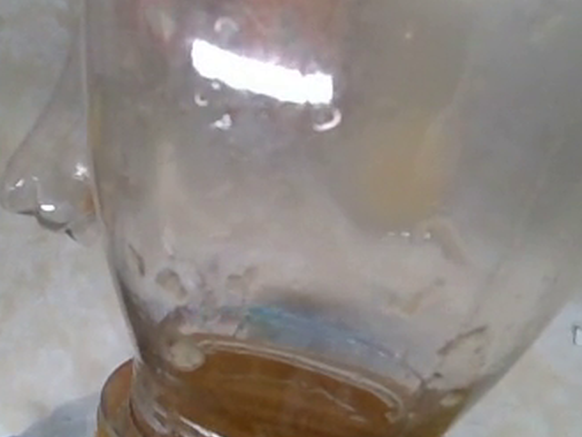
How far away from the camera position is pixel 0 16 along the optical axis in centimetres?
48.1

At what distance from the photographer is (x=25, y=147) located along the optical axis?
1.193ft

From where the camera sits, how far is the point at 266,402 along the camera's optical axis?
0.051 meters

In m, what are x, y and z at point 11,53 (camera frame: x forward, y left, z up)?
(0.465, 0.189, 0.111)

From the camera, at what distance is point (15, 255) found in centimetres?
40.8

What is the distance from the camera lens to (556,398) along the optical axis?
279 mm

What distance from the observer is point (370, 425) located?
1.99 inches

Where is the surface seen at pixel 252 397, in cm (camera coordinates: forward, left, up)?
(5.1, 0.3, -1.3)

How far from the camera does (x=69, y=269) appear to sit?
1.279 feet

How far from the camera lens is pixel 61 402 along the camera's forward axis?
36.5cm

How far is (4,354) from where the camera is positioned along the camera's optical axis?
38.9 cm

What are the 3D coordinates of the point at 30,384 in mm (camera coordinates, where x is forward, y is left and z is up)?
(375, 144, -92)
